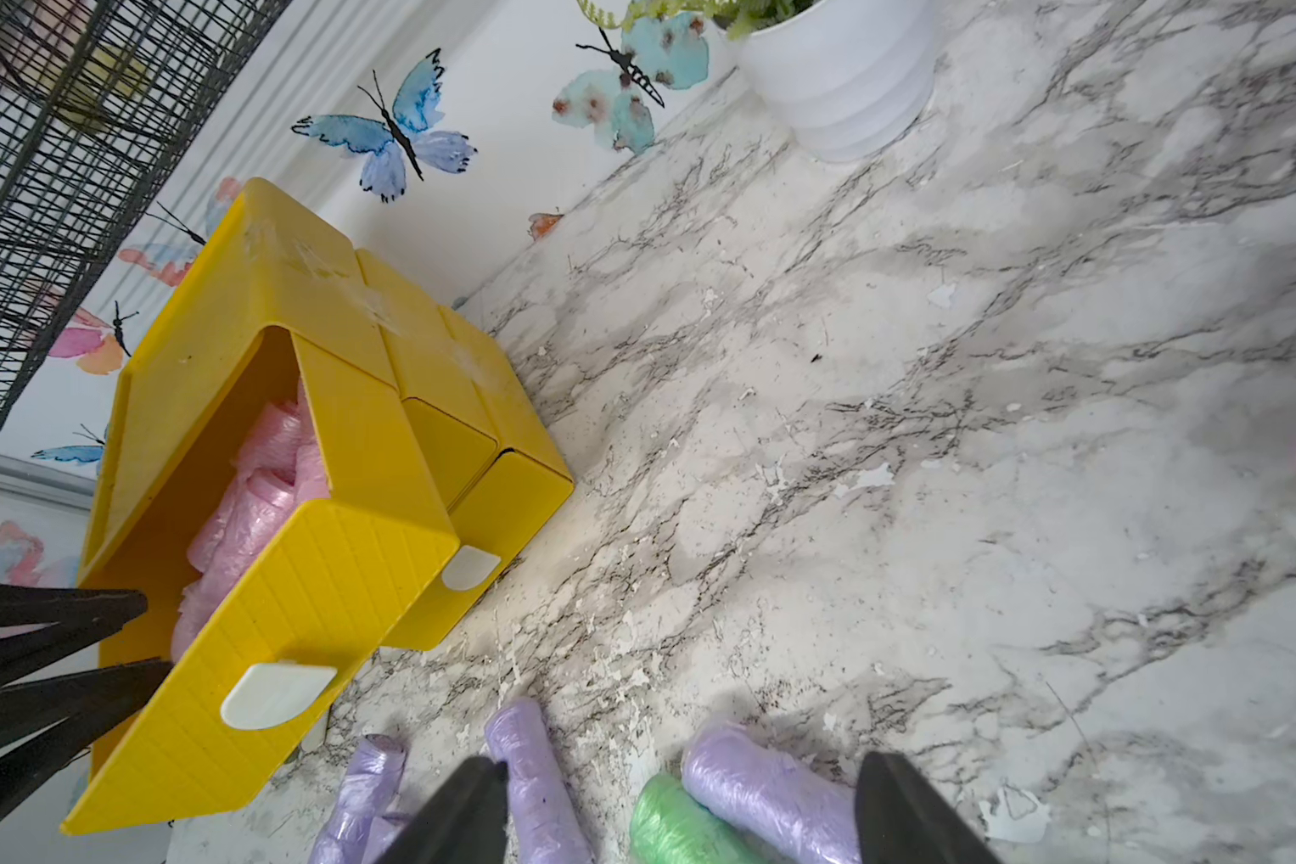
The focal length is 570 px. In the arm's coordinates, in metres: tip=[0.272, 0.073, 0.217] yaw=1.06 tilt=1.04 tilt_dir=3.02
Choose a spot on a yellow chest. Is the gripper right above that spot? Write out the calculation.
Yellow chest: at (262, 254)
Going straight down, the gripper lands at: (929, 782)
Offset right in the image ≈ -0.254 m
Offset up in the image ≈ 0.240 m
Image right, in the arm's axes = (cos(yaw), sin(yaw)) = (cos(1.06), sin(1.06)) = (0.489, 0.872)
Image up, in the arm's axes = (-sin(yaw), cos(yaw)) = (-0.872, 0.489)
Move = offset right × image right + offset up × image up = -0.254 × (0.489, 0.872) + 0.240 × (-0.872, 0.489) = (-0.333, -0.104) m
New position = tip + move = (0.272, 0.073) + (-0.333, -0.104) = (-0.061, -0.031) m
Distance to move = √((-0.333)² + (-0.104)²) = 0.349 m
Lined up (within 0.02 m)? 0.349 ≥ 0.02, so no
